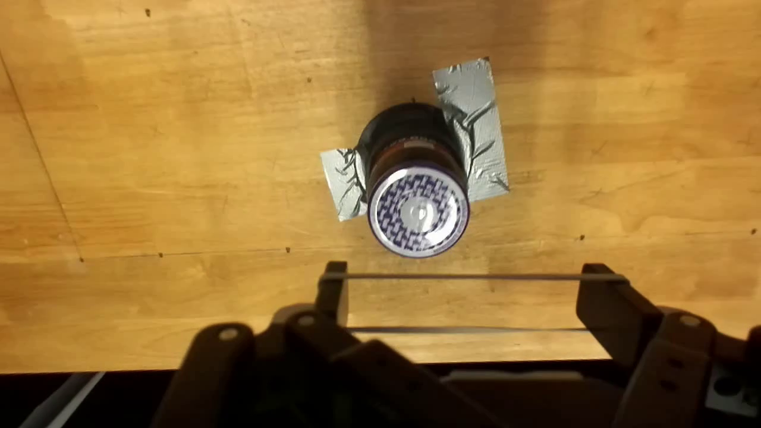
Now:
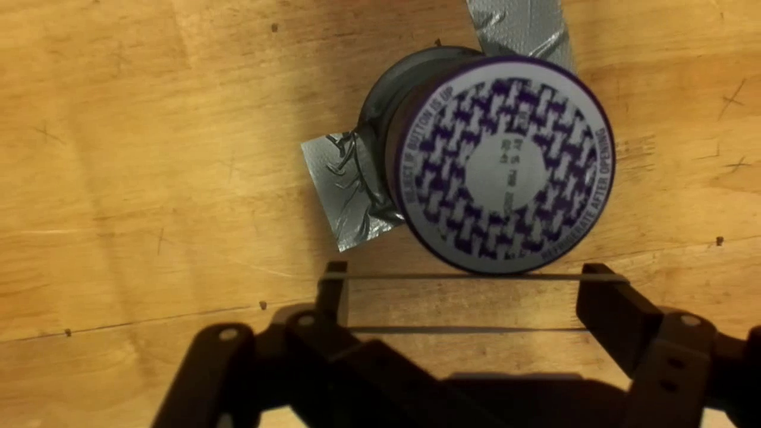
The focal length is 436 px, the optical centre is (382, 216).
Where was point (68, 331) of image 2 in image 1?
[160, 254]
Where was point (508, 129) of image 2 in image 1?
[421, 195]
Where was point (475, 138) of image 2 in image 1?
[406, 197]
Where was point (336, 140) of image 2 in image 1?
[343, 153]
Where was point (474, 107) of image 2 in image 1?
[406, 184]
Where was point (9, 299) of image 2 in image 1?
[124, 231]
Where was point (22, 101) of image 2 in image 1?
[142, 109]
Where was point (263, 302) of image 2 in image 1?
[288, 247]
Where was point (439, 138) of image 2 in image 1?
[389, 196]
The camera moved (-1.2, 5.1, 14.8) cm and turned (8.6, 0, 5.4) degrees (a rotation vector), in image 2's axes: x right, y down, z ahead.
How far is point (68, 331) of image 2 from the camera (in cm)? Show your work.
Same point in image 1: (160, 254)
Lens distortion: small
With the camera's turn undone = (160, 254) rotated by (-8.6, 0, -5.4) degrees = (161, 343)
Shift in x = 161 − 68 = 93 px
Pixels from centre = 161 − 382 = -221 px
Depth = (focal length × move right − pixels from centre × move ahead) / shift = (436 × (-1.2) − (-221) × 14.8) / 93 = (-523.2 − (-3270.8)) / 93 = 2747.6 / 93 = 29.5 cm
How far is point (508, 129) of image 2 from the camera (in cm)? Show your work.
Same point in image 1: (421, 195)
Lens distortion: small
With the camera's turn undone = (421, 195) rotated by (-8.6, 0, -5.4) degrees = (422, 257)
Shift in y = 257 − 129 = 128 px
Pixels from centre = 257 − 216 = 41 px
Depth = (focal length × move down − pixels from centre × move ahead) / shift = (436 × 5.1 − 41 × 14.8) / 128 = (2223.6 − 606.8) / 128 = 1616.8 / 128 = 12.6 cm
